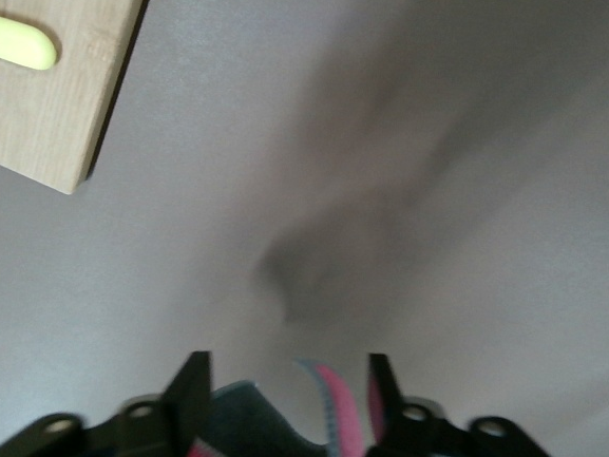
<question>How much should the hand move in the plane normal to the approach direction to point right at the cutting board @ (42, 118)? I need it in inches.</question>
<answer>5.9 inches left, 4.4 inches up</answer>
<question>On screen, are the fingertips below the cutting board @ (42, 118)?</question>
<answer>yes</answer>
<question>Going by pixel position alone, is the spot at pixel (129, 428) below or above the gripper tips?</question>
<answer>below</answer>
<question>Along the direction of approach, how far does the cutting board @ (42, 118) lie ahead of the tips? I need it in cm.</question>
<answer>8.8 centimeters</answer>
